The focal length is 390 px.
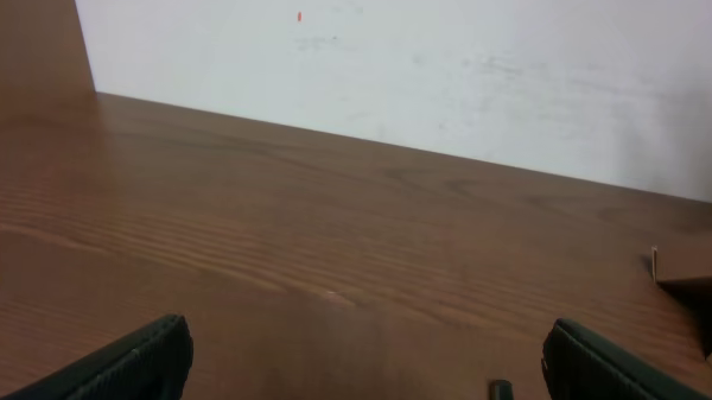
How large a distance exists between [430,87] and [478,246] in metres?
0.277

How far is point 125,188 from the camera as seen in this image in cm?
44.9

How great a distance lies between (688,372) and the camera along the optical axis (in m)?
0.304

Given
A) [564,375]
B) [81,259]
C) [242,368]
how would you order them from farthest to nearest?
1. [81,259]
2. [242,368]
3. [564,375]

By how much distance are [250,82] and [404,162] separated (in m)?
0.287

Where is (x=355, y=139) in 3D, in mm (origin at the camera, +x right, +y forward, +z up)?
(-1, 643, 101)

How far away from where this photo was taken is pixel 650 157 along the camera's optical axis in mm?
568

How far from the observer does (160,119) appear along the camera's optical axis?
25.00 inches

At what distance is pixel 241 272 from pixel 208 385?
111 mm

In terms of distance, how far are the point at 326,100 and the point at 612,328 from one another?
0.490 metres

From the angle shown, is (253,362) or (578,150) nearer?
(253,362)

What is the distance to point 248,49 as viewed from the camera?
0.613 metres

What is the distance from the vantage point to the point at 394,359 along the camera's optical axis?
28.8cm

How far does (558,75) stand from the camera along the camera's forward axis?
539 millimetres

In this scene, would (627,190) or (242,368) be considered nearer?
(242,368)

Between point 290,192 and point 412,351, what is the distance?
256mm

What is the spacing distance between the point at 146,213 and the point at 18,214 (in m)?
0.117

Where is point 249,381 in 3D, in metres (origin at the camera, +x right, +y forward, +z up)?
(-0.072, 0.261, -0.123)

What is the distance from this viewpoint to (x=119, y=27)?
0.639 meters

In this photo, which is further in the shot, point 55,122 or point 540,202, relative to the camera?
point 55,122

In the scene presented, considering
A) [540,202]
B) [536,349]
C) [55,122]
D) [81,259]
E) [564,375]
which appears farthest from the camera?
[55,122]

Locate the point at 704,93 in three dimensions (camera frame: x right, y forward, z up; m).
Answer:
(0.480, 0.513, 0.147)

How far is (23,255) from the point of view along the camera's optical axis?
34.0cm
